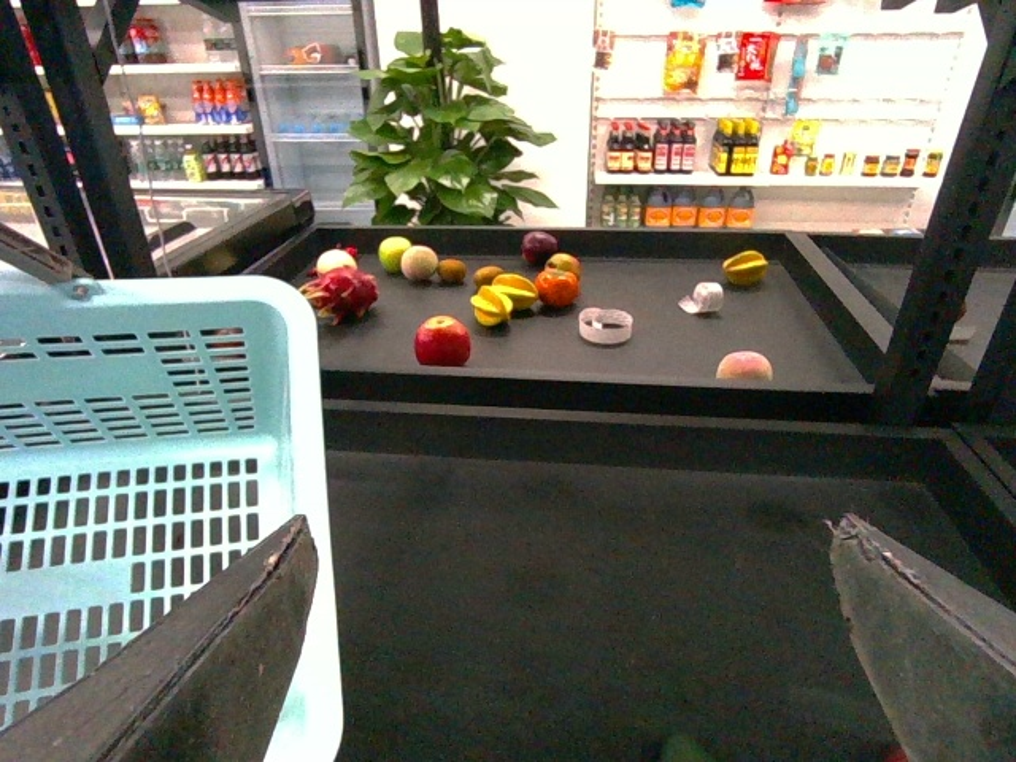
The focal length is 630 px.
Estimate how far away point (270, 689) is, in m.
0.087
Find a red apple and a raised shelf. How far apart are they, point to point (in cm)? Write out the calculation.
Red apple: pixel (442, 342), depth ≈ 104.3 cm
Raised shelf: pixel (635, 357), depth ≈ 109.0 cm
Difference across the image ≈ 32.9 cm
Depth difference = 109.0 - 104.3 = 4.7 cm
Total distance = √(difference across the image² + depth difference²) = √(32.9² + 4.7²) = 33.2 cm
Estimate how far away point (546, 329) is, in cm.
119.1
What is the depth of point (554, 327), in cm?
119.7
